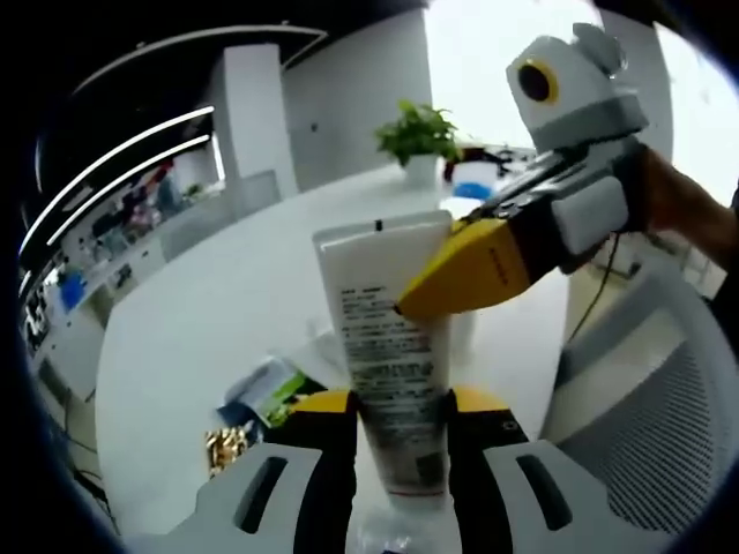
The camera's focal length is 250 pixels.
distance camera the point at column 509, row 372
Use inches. 9.1 in
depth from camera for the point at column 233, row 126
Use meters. 1.693 m
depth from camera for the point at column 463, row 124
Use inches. 70.8 in
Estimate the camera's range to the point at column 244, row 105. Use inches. 65.3 in
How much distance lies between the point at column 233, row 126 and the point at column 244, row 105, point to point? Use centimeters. 25.7 cm
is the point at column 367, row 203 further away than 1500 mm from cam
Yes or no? no
